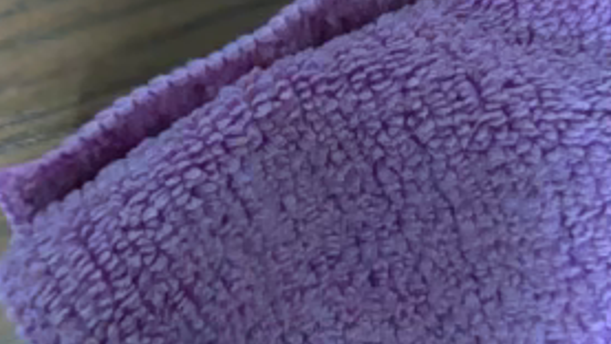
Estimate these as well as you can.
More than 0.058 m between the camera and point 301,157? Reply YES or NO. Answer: YES
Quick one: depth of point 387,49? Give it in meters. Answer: 0.100
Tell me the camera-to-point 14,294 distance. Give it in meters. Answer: 0.088
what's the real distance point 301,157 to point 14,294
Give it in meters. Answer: 0.040
